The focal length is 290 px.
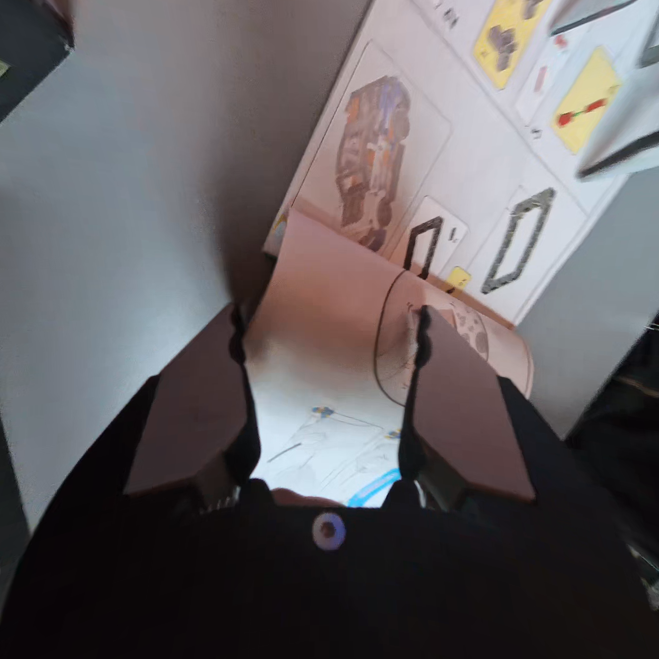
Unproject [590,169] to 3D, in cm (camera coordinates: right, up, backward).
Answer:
(15.4, 9.4, -16.9)

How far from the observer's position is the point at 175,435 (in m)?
0.070

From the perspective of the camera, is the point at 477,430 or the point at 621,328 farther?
the point at 621,328

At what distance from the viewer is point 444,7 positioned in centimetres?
12.4

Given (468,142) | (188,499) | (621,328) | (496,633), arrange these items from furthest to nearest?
(621,328) → (468,142) → (188,499) → (496,633)

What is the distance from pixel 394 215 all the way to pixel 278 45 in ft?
0.281

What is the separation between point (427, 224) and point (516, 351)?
95mm

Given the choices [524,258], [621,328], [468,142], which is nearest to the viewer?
[468,142]

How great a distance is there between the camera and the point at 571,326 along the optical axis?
0.249m

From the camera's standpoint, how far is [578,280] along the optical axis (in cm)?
22.8

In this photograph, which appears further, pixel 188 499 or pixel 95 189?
pixel 95 189

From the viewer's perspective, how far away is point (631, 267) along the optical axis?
9.54 inches

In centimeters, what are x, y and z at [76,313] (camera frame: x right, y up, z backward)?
(-11.5, 0.7, -13.1)

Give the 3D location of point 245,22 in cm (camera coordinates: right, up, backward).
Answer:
(-3.2, 11.7, -11.0)

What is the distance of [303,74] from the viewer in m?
0.121

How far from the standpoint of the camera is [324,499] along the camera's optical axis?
0.185m

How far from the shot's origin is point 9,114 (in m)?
0.101

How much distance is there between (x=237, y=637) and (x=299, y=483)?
0.141 metres

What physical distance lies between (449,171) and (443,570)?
0.170 meters

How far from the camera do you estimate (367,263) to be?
0.133 meters

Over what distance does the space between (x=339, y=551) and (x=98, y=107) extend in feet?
0.523

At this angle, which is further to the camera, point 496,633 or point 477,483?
point 477,483

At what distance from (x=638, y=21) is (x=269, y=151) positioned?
211 mm
